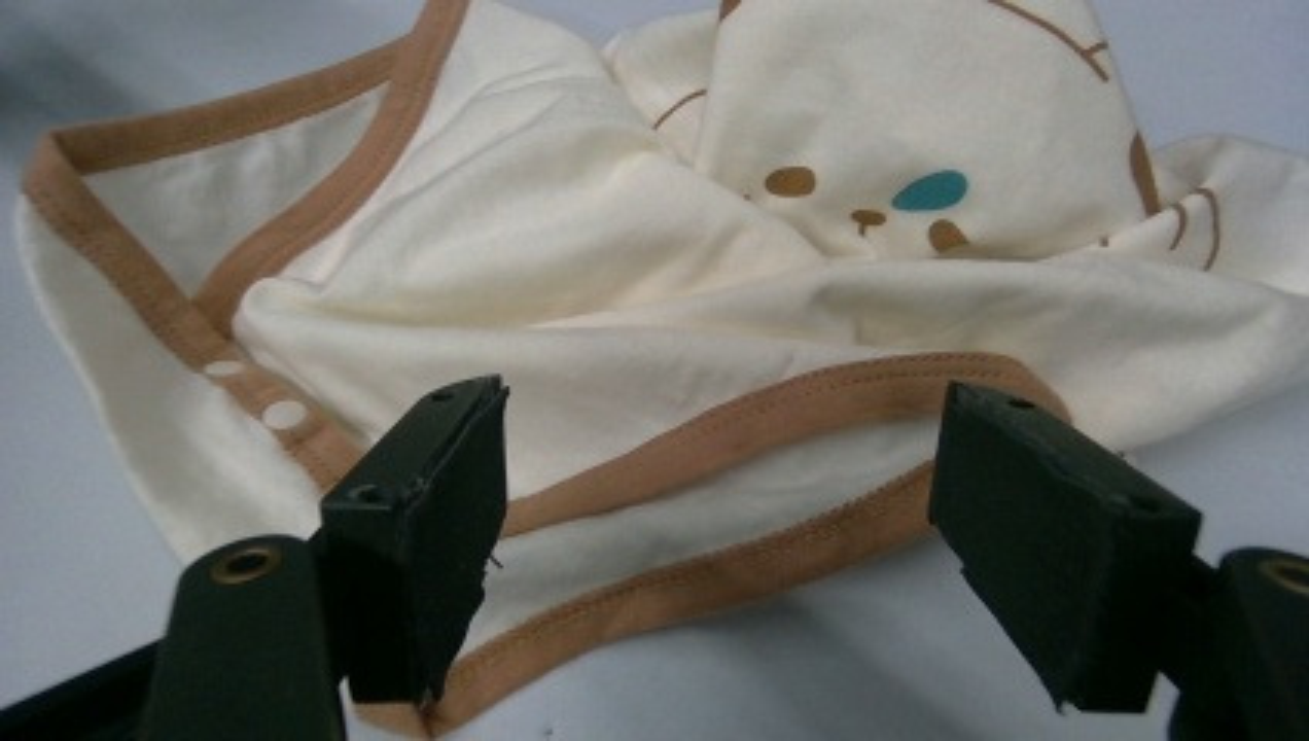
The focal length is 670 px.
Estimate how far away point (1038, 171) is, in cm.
14.0
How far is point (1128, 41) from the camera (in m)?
0.194
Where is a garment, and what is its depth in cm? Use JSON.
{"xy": [742, 223], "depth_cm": 14.6}
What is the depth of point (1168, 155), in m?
0.157
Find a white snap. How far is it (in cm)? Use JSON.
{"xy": [285, 415], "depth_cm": 16.0}
